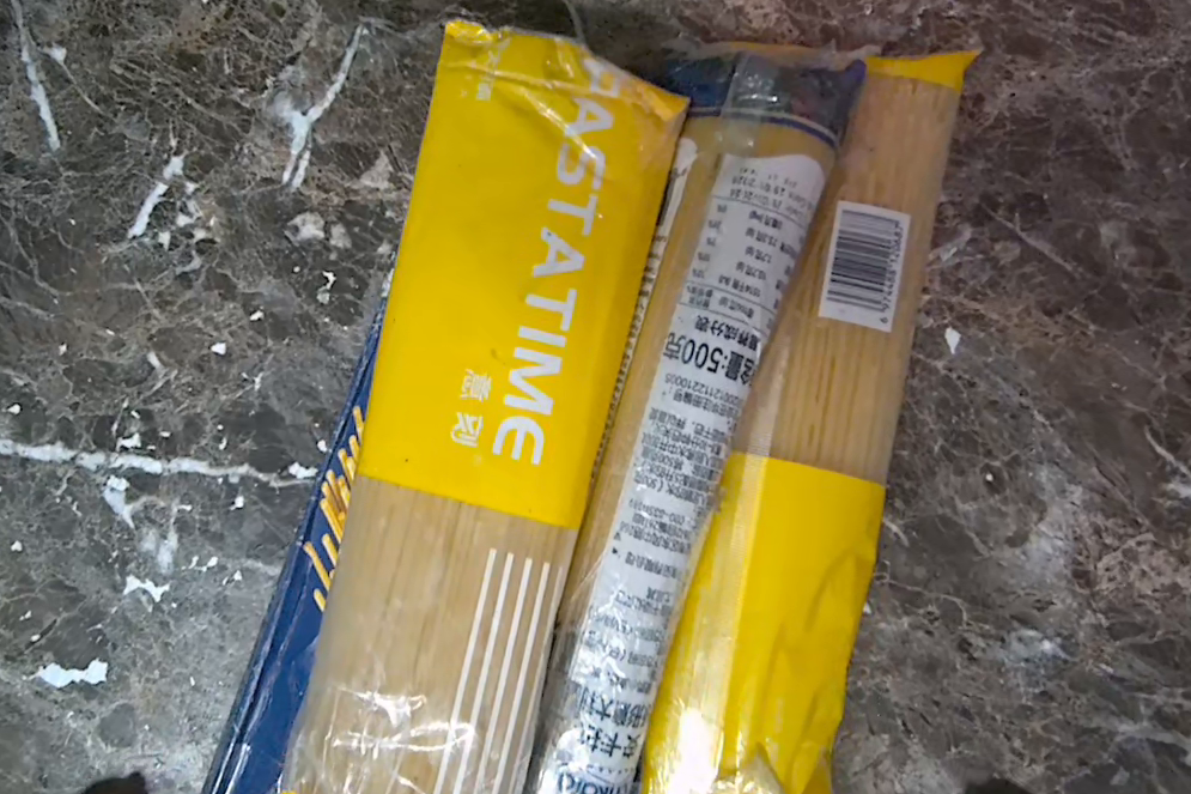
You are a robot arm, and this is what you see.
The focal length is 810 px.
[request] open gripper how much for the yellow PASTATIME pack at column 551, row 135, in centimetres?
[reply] Something like 7.8cm.
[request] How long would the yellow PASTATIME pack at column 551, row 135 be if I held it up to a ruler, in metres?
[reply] It measures roughly 0.143m.
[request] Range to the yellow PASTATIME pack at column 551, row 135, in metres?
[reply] Approximately 0.262m.
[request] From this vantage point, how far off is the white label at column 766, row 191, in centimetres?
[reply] I'd estimate 25.4cm.
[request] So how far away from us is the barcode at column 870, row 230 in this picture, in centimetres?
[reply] Its depth is about 27.1cm.
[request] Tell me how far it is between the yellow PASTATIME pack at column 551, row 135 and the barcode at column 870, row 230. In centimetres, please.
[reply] Straight line: 11.1cm.
